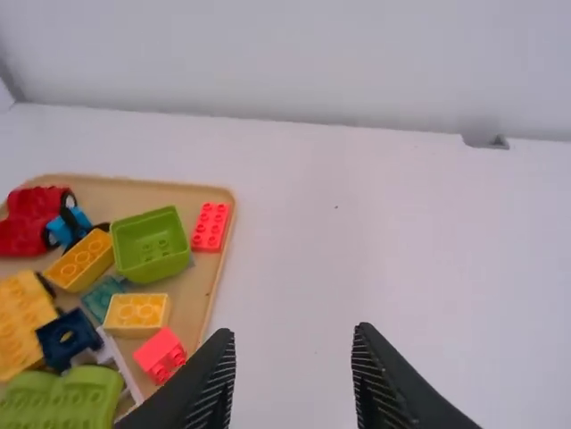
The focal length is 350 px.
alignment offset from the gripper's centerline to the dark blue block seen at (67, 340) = left 16.9 cm, down 12.2 cm
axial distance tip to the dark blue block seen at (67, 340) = 12.1 cm
